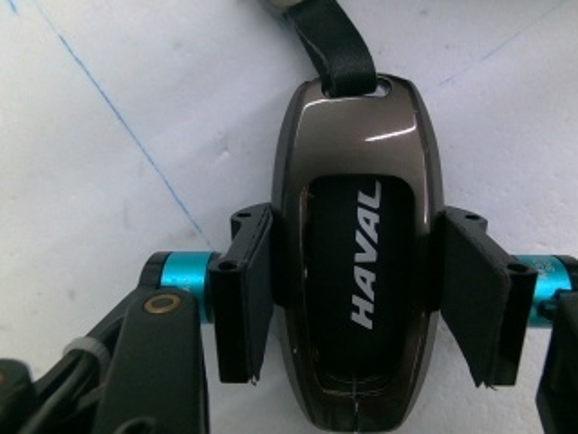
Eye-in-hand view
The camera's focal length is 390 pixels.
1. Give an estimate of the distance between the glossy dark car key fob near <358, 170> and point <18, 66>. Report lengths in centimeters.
10.8 centimeters.
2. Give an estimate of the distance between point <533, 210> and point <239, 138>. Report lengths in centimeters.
8.4 centimeters.
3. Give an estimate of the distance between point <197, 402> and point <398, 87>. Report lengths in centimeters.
6.8 centimeters.
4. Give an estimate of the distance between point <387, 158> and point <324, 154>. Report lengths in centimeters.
1.3 centimeters.
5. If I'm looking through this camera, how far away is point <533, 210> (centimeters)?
10.2 centimeters.
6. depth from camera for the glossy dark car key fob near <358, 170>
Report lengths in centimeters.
7.8 centimeters.
